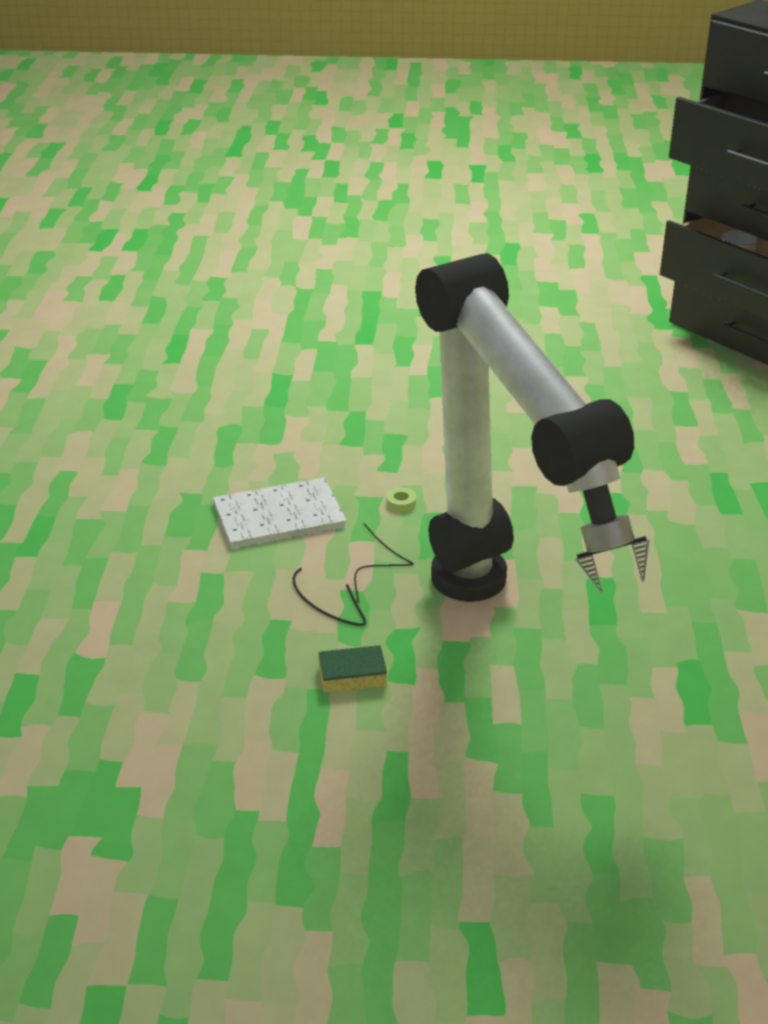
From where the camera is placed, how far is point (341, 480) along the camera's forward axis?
2857mm

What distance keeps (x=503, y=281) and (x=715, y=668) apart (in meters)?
0.771

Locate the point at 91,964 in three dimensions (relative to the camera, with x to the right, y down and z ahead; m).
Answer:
(-0.406, 0.627, 1.880)

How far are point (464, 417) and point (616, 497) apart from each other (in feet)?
1.899

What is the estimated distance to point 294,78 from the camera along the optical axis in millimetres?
5018

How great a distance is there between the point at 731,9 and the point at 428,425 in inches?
45.36

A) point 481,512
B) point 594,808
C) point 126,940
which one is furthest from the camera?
point 481,512

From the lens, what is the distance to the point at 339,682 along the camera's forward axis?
2317mm

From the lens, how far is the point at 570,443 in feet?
6.730

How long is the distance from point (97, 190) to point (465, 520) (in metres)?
2.205

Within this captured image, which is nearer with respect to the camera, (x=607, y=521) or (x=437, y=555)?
(x=607, y=521)

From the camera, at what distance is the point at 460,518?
2.463m

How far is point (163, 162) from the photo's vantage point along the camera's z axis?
433.1cm

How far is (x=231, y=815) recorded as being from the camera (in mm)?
2102

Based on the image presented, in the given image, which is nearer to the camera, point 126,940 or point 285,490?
point 126,940

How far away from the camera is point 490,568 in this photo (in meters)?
2.552

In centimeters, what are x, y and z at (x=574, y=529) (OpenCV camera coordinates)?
(38.2, 3.5, 271.6)
